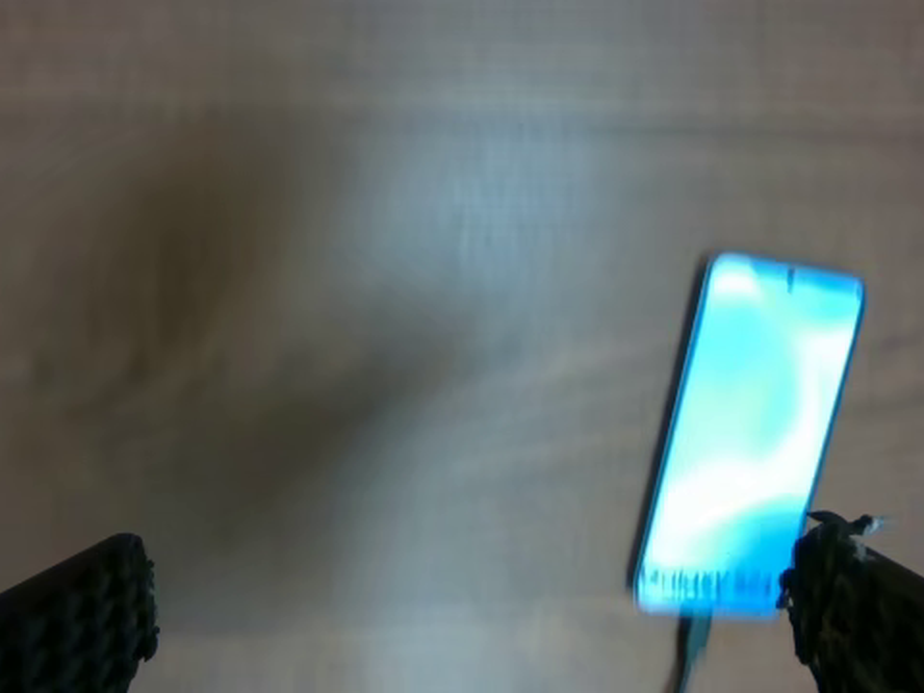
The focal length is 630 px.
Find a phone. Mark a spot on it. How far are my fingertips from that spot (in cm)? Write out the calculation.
Where the fingertips would meet: pixel (447, 569), depth ≈ 9.5 cm
Phone: pixel (770, 333), depth ≈ 26.3 cm
Ahead = object depth - fingertip depth = 26.3 - 9.5 = 16.8 cm
Right of the fingertips ≈ 13.5 cm
Down from the fingertips ≈ -4.0 cm
Straight-line distance = √(ahead² + right² + down²) = √(16.8² + 13.5² + (-4.0)²) = 21.9 cm
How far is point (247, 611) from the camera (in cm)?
26.1
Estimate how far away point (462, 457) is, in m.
0.26
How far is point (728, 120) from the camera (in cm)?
25.4
